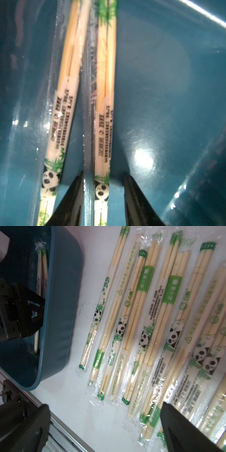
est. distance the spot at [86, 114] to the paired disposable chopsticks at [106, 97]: 1.6 cm
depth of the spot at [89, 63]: 7.0 cm
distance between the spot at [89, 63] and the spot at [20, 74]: 4.0 cm
